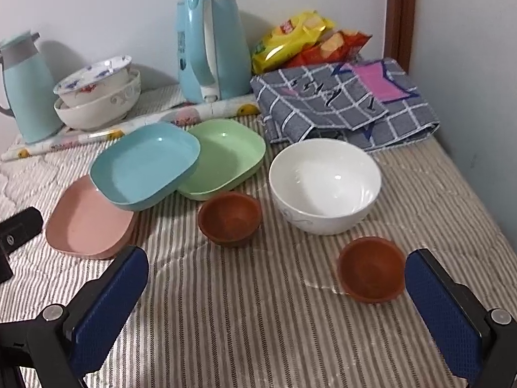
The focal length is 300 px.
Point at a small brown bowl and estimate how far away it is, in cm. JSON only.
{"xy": [230, 217], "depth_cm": 35.1}
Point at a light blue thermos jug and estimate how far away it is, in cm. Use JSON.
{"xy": [27, 79], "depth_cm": 45.5}
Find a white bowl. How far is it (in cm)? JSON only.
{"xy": [326, 183], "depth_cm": 36.4}
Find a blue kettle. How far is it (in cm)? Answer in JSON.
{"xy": [214, 56], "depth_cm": 49.0}
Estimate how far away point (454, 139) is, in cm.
56.1
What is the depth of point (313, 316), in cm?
26.2
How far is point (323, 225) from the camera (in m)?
0.289
